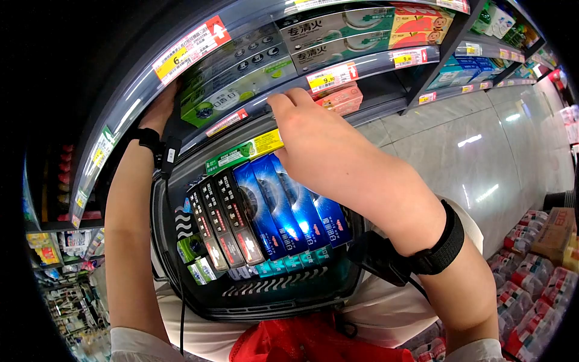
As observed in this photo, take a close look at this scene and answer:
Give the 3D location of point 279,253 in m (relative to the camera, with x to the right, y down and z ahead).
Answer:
(-0.047, 0.103, 0.310)

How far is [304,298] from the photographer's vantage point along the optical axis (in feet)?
0.966

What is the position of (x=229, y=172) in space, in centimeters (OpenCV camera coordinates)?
(-13.9, -3.8, 31.5)

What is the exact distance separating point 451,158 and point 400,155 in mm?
266

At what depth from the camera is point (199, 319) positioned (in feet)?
1.018

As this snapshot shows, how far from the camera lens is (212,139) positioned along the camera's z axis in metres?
0.324

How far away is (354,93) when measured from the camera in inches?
17.93

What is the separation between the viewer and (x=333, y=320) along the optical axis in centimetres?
29.4

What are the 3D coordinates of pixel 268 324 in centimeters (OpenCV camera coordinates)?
(-8.0, 27.5, 31.6)

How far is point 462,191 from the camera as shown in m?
0.606

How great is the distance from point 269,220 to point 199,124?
0.781 ft

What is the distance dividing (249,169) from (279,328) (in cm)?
30.8

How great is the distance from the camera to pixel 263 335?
0.312 m

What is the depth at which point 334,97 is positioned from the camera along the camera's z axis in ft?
1.521

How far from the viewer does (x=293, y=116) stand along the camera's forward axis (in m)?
0.138
